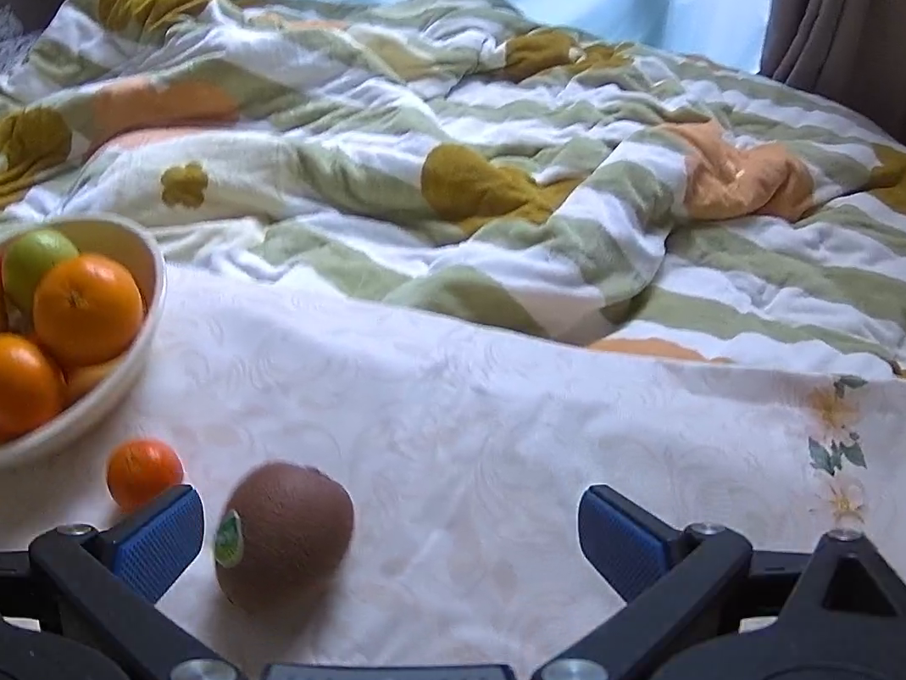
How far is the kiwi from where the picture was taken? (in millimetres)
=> 221 mm
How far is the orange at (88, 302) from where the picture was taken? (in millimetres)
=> 275 mm
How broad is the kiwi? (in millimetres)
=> 48 mm
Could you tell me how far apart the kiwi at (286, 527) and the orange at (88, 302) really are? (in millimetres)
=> 145 mm
